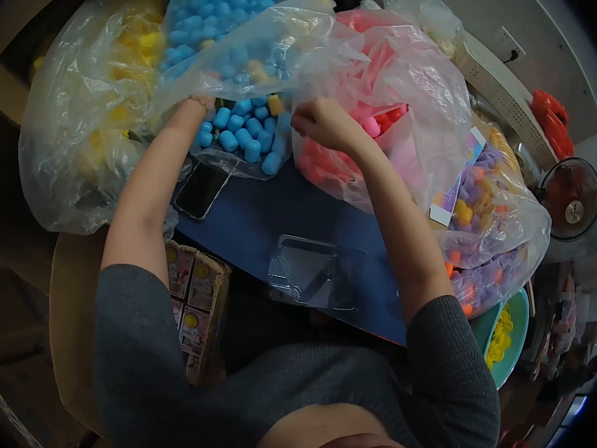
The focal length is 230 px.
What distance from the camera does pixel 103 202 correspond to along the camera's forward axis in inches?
14.28

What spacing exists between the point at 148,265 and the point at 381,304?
0.451 metres

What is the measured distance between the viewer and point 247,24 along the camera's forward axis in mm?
338

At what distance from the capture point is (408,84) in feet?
0.767

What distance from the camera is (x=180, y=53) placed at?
1.124 feet

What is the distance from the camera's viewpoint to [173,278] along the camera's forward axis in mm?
690

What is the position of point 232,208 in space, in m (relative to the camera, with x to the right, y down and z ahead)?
(-0.127, -0.030, 0.434)

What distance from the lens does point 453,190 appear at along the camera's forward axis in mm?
456

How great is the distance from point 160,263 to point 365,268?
0.382 meters

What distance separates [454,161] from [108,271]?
0.460m

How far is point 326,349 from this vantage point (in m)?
0.311

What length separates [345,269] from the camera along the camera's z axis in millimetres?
463

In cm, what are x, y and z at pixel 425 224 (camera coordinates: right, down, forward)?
(18.3, 0.3, 29.7)

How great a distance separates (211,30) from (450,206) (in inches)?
25.95

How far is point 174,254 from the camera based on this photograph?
696 mm

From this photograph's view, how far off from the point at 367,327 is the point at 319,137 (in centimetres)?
40.5

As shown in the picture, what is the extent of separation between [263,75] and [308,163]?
217 mm

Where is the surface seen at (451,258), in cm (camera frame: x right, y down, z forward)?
(41.2, 9.5, 51.6)

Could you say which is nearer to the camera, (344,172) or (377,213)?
(377,213)
